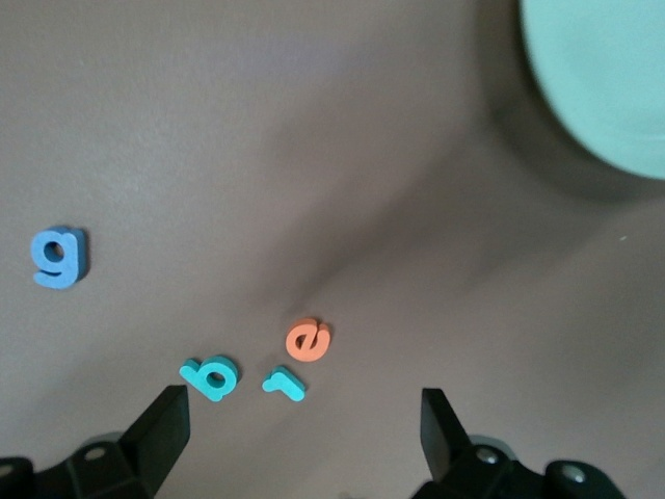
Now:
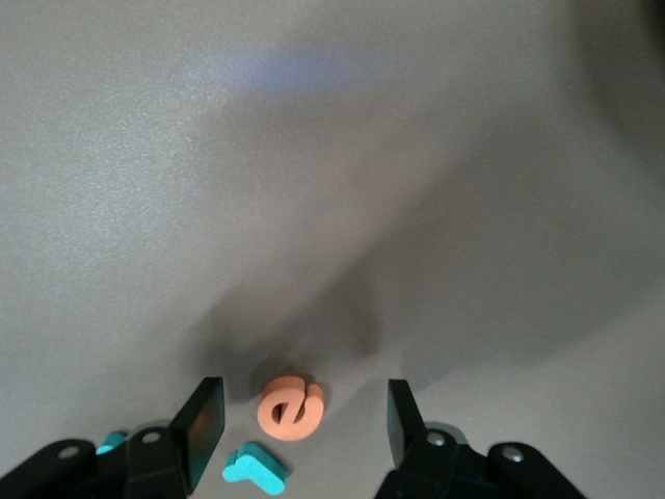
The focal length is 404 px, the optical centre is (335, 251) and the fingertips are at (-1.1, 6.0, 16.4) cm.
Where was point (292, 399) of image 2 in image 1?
[308, 332]
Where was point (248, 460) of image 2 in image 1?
[280, 375]
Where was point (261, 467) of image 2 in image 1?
[288, 381]
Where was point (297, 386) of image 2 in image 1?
[312, 323]
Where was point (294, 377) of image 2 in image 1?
[309, 318]
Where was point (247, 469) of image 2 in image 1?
[279, 382]
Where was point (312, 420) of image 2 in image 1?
[322, 347]
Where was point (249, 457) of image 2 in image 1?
[280, 374]
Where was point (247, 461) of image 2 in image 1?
[279, 376]
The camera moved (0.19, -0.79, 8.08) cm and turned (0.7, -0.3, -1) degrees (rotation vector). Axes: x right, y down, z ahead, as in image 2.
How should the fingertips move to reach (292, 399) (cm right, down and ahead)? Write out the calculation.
In image 1: (308, 332)
Lens distortion: small
With the camera's turn undone = (308, 332) rotated by (-0.7, 0.3, 1) degrees = (309, 337)
Parallax in y = 337 - 399 = -62 px
Pixels from centre = 337 - 251 = 86 px
Depth = (focal length * move down - pixels from centre * move ahead) / parallax = (404 * (-0.79) - 86 * 8.08) / (-62) = (-319.16 - 694.88) / (-62) = -1014.04 / (-62) = 16.4 cm
Right of the camera = (x - centre x) * depth / focal length = (292 - 335) * 16.4 / 404 = -1.7 cm
Down from the camera = (y - centre y) * depth / focal length = (399 - 251) * 16.4 / 404 = 6.0 cm
From the fingertips = (right, down, depth) - fingertips = (-1.7, 6.0, 16.4) - (-1.1, 6.0, 16.4) = (-0.6, 0.0, 0.0) cm
If I closed now, would that point be between the fingertips? yes
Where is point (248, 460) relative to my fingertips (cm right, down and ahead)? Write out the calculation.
In image 1: (280, 375)
Lens distortion: small
With the camera's turn undone = (280, 375) rotated by (-0.7, 0.3, 1) degrees = (280, 379)
Parallax in y = 379 - 460 = -81 px
Pixels from centre = 379 - 251 = 128 px
Depth = (focal length * move down - pixels from centre * move ahead) / parallax = (404 * (-0.79) - 128 * 8.08) / (-81) = (-319.16 - 1034.24) / (-81) = -1353.4 / (-81) = 16.7 cm
Right of the camera = (x - centre x) * depth / focal length = (248 - 335) * 16.7 / 404 = -3.6 cm
Down from the camera = (y - centre y) * depth / focal length = (460 - 251) * 16.7 / 404 = 8.6 cm
From the fingertips = (right, down, depth) - fingertips = (-3.6, 8.6, 16.7) - (-1.1, 6.0, 16.4) = (-2.5, 2.6, 0.3) cm
If I closed now, would that point be between the fingertips? no
